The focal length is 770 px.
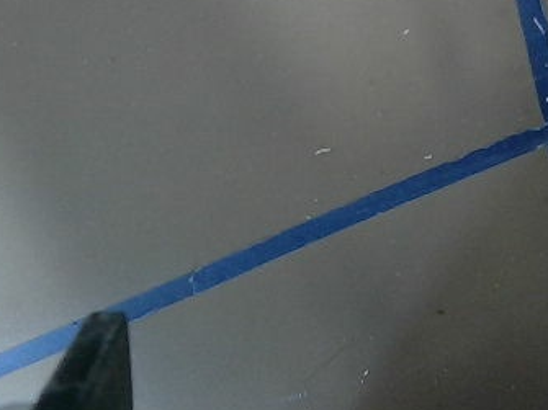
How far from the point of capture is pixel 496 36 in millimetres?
243

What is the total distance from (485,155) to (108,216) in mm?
131

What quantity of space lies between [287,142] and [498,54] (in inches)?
2.98

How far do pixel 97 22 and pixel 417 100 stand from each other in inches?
4.16

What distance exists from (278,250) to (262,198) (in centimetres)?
2.3

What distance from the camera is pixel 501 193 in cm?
27.8

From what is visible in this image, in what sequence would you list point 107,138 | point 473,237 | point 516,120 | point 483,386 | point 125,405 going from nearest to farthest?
point 125,405 → point 107,138 → point 516,120 → point 473,237 → point 483,386

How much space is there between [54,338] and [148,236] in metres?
0.053

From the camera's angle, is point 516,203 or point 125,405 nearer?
point 125,405

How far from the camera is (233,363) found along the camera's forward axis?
0.299 metres

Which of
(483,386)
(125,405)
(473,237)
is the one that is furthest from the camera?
(483,386)

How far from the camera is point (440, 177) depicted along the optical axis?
270mm

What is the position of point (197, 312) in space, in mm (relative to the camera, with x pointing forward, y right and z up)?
(284, -28, -39)

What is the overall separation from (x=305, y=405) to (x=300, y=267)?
7.0cm

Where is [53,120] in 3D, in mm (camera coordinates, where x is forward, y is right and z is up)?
(235, -67, 26)

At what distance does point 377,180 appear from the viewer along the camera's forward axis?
0.266m

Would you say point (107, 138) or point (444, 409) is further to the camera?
point (444, 409)

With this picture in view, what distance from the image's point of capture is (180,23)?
22.5 centimetres

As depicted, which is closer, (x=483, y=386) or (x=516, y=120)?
(x=516, y=120)

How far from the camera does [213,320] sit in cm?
28.7

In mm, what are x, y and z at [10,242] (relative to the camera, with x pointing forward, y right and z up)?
(255, -86, -12)

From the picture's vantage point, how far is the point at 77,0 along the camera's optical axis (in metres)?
0.216

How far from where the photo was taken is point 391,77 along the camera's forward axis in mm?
245
